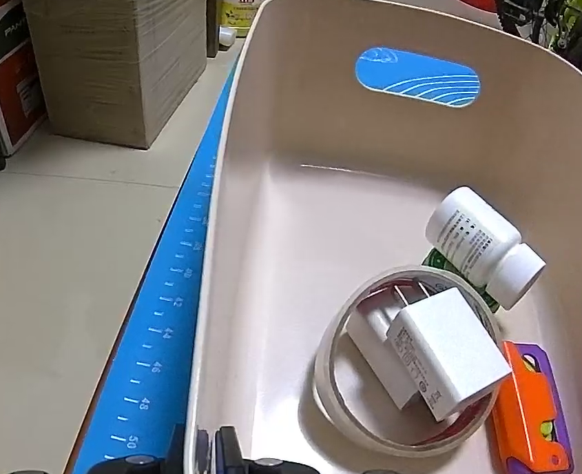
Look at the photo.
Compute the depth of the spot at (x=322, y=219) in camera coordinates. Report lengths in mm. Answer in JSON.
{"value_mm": 315}
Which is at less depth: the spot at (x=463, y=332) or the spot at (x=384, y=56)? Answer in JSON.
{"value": "spot at (x=463, y=332)"}
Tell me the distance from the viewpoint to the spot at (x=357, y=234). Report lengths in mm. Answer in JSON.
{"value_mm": 310}
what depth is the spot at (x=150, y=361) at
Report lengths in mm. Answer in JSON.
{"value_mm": 232}
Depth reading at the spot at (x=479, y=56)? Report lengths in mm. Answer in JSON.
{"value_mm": 299}
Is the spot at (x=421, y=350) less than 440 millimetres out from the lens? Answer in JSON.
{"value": true}
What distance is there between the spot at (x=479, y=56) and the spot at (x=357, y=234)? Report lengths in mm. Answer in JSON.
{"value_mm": 141}
